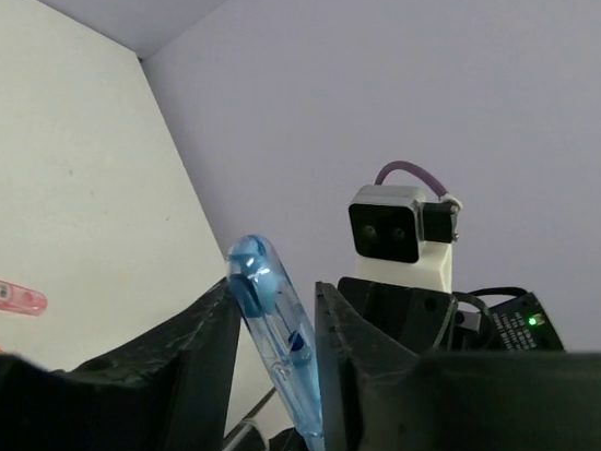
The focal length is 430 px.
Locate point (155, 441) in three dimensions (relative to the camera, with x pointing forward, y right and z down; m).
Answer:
(0.060, -0.021, 0.031)

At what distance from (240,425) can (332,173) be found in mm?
443

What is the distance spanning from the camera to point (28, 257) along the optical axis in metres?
0.429

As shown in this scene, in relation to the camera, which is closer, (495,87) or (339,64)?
(495,87)

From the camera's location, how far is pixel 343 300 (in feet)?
0.390

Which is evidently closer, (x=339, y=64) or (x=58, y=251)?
(x=58, y=251)

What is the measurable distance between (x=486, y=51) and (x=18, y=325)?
0.736 m

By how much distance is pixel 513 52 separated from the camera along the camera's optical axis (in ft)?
2.229

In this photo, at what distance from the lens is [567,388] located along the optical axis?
33mm

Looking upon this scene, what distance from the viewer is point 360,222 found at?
261 mm

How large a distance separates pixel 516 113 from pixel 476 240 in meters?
0.208

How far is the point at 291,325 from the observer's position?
143mm

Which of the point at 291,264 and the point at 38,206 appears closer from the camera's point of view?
the point at 38,206

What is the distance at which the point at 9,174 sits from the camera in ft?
1.491

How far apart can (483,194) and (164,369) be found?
2.322 ft

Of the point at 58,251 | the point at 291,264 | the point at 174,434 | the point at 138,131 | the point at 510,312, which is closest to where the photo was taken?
the point at 174,434

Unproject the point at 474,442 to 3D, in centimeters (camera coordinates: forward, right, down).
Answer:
(3.0, 1.3, 1.6)

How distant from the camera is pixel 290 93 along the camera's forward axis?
2.619 feet

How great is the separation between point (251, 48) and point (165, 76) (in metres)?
0.196

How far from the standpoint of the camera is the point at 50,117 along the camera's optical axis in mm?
553

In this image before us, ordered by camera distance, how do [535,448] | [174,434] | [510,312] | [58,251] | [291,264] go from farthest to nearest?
[291,264], [58,251], [510,312], [174,434], [535,448]

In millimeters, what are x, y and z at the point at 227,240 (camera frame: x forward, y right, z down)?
(841, -142, 30)

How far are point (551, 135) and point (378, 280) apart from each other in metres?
0.548
